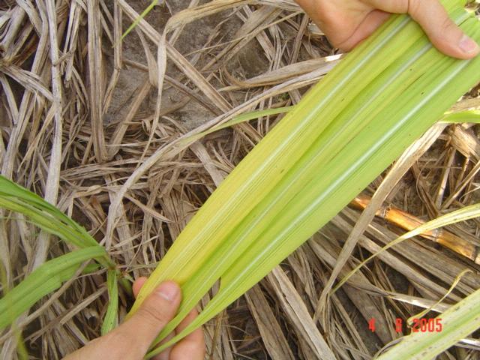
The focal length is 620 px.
depth of the green grass blade at column 278, row 154 ... 49.3 cm
